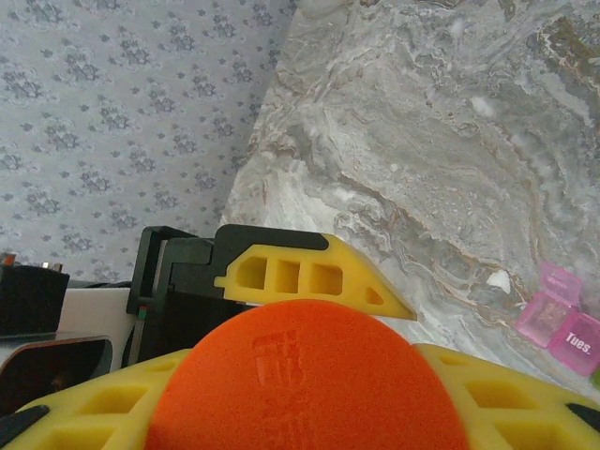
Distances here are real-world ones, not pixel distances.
<question>Give me the direct distance from the spot at (457, 326) to the spot at (141, 69).</question>
<answer>about 62.7 cm</answer>
<question>How far from the camera would you say the spot at (113, 97) is?</question>
<answer>about 61.6 cm</answer>
<question>does the spot at (457, 326) sit closer to the lens than the spot at (382, 187) does</question>
<answer>yes</answer>
<question>From the camera, how far is the spot at (141, 69)?</question>
<answer>about 62.7 cm</answer>
<question>Is the spot at (574, 73) located more distant from the camera compared to the spot at (300, 52)?</question>
<answer>no</answer>
<question>Give the depth of the spot at (552, 201) relative to the camera.</question>
<answer>about 31.3 cm</answer>
